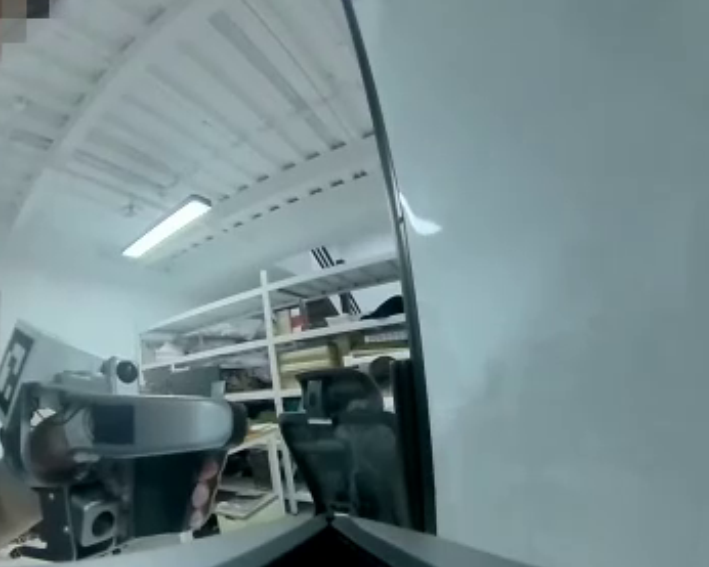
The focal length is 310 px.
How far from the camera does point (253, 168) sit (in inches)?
98.97

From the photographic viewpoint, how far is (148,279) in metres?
3.21

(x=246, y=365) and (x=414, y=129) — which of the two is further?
(x=246, y=365)

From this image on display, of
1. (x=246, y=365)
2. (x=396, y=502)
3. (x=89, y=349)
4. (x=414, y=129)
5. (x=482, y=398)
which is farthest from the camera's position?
(x=246, y=365)

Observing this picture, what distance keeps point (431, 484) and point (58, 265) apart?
11.340 feet

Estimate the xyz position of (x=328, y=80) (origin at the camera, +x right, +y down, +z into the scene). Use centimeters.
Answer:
(-13.7, -125.0, 184.1)

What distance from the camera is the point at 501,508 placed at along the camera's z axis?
0.15m

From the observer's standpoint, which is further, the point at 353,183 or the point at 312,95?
the point at 353,183

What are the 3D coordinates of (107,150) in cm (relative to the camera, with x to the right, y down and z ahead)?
(-167.7, -104.1, 183.8)

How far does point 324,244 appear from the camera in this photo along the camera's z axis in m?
3.13

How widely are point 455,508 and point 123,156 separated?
2.72m

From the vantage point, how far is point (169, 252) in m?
3.38

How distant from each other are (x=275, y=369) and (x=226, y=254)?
66.02 inches

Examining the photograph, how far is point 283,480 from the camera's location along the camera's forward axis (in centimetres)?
201.4

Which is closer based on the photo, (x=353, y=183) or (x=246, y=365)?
(x=353, y=183)

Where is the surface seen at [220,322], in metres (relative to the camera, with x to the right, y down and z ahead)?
(-1.413, 0.367, 3.092)

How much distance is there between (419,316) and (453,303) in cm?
4.6

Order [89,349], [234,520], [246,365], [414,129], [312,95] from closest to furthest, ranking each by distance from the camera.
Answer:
[414,129], [234,520], [312,95], [89,349], [246,365]

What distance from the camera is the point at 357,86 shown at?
75.73 inches

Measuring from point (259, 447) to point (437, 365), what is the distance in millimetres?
2474

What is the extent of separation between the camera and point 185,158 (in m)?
2.20

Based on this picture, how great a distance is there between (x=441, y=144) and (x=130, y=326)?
3.57m

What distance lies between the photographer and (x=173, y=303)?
3.45m
